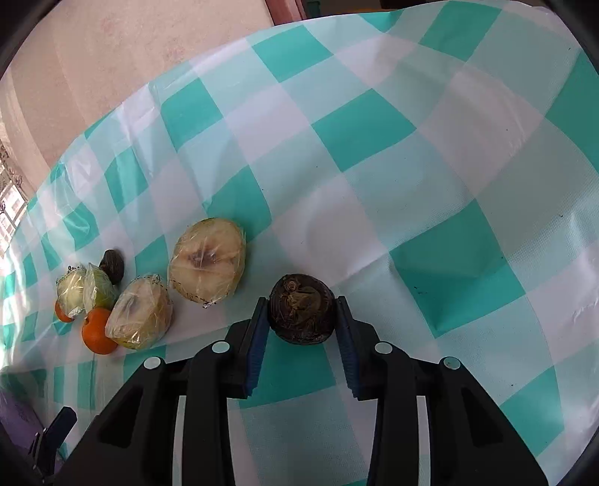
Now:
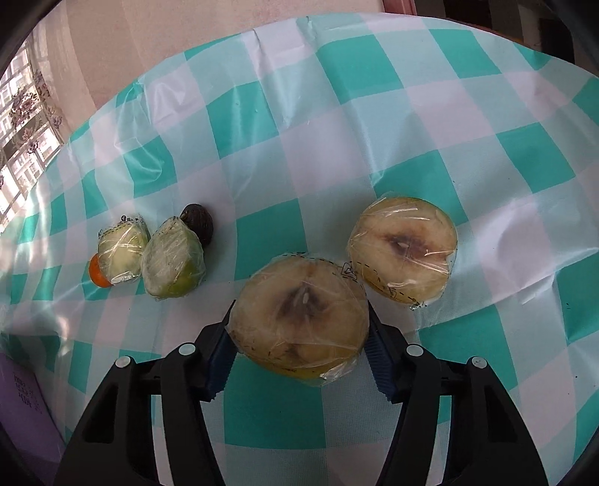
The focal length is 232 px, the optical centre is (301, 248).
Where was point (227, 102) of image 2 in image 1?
[115, 168]
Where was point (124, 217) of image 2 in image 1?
[69, 267]
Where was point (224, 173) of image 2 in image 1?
[123, 223]
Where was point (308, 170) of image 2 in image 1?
[167, 210]
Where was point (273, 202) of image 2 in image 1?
[151, 239]
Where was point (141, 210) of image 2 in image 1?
[81, 259]
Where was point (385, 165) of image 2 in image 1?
[211, 192]
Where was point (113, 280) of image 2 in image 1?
[70, 315]
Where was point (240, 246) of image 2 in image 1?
[136, 276]
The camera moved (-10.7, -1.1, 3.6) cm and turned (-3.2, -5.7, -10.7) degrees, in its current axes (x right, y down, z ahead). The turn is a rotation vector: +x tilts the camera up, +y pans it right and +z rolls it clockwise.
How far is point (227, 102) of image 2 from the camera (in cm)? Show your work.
Match in image 1: (115, 168)
Lens distortion: too large to triangulate
Depth ≈ 16.3 cm
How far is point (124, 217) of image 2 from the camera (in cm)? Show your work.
Match in image 1: (69, 267)
Lens distortion: too large to triangulate
Depth ≈ 17.6 cm
